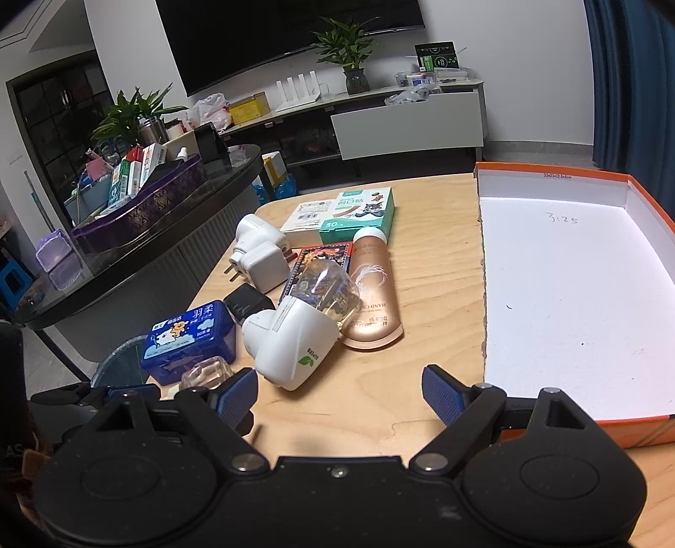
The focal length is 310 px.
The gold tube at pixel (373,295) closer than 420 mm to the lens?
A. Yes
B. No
A
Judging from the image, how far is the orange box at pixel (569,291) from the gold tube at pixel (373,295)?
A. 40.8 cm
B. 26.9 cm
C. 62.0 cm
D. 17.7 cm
D
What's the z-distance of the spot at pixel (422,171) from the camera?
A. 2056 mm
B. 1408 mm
B
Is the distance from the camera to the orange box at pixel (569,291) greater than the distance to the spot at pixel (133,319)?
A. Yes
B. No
B
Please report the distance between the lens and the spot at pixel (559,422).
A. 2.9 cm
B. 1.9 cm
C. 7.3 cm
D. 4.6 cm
C
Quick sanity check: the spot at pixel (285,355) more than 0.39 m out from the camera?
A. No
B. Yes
A
